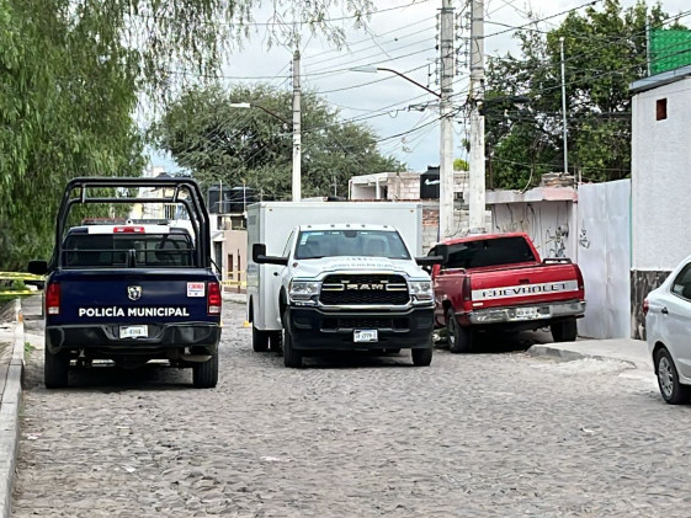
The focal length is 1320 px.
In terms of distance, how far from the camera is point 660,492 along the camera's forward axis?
29.5 feet

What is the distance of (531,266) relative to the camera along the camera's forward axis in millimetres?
22989

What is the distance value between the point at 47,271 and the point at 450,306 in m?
8.59

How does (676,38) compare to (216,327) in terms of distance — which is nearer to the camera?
(216,327)

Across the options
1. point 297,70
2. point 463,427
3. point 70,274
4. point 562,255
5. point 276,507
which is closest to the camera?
point 276,507

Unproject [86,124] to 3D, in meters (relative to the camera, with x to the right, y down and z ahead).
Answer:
(-2.18, -1.13, 11.08)

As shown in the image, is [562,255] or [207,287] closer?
[207,287]

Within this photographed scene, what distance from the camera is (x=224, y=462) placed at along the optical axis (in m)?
10.5

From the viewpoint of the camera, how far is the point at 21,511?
28.3 ft

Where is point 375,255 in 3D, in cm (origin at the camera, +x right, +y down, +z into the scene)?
(46, -6, 2050)

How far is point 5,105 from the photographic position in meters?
19.2

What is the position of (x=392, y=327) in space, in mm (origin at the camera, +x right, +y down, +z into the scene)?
(671, 990, 19028)

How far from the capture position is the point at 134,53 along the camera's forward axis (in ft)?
33.3

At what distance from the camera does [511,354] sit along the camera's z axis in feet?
73.7

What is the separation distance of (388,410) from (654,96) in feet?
35.4

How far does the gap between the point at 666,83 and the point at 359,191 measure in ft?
176

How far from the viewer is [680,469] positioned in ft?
32.6

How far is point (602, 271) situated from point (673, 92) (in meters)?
4.38

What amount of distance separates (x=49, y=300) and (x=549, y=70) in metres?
40.5

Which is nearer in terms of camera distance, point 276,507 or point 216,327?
point 276,507

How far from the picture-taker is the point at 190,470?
10.2 meters

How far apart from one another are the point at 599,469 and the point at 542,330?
17.0 m

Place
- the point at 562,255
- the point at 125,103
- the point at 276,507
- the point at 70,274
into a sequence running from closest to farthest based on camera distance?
1. the point at 276,507
2. the point at 125,103
3. the point at 70,274
4. the point at 562,255
